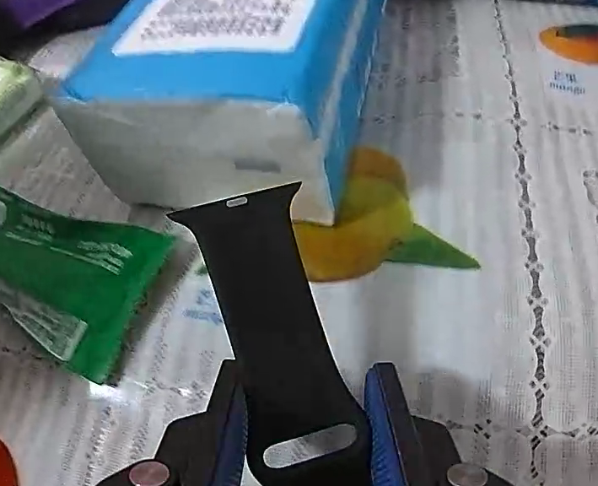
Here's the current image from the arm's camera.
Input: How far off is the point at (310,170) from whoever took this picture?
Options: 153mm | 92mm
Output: 153mm
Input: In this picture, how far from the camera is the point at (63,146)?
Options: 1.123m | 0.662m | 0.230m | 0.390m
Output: 0.230m
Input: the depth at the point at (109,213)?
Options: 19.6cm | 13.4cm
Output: 19.6cm
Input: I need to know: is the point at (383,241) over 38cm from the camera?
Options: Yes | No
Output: No
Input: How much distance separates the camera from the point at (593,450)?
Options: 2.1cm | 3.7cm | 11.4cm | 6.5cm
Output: 11.4cm
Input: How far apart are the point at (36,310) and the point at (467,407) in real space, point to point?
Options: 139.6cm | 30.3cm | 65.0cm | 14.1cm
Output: 14.1cm
